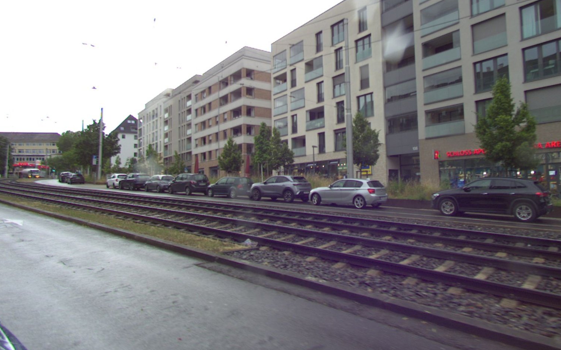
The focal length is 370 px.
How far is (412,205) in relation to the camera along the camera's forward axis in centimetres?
1847

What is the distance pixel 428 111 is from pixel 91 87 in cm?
3159

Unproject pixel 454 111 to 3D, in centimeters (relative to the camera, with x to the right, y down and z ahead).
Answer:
(1464, -522, 3013)

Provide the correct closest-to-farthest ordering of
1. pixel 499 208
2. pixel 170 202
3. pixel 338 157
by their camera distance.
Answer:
pixel 499 208 < pixel 170 202 < pixel 338 157

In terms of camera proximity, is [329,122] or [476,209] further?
[329,122]

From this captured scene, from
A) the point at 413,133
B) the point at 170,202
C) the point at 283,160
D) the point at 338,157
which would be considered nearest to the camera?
the point at 170,202

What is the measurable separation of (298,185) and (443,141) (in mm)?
14616

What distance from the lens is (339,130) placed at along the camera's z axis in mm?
39246

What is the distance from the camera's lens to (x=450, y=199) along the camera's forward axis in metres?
14.8

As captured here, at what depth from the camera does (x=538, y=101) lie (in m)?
23.3

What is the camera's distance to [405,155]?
34933 millimetres

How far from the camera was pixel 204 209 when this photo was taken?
15168mm

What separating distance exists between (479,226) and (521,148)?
30.2 feet

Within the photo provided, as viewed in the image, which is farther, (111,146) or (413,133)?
(111,146)

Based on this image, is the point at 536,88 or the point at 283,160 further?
the point at 283,160

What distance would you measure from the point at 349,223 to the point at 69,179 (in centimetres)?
5216

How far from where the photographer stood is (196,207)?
17.8 m

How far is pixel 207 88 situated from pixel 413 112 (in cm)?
4583

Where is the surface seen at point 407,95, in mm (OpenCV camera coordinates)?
(12950, -7838, 36676)

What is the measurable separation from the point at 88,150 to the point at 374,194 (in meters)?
53.5

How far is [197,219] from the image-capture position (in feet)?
40.7

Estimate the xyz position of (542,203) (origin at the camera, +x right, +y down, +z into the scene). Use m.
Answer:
(9.25, 0.99, 12.63)

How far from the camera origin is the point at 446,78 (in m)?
30.7
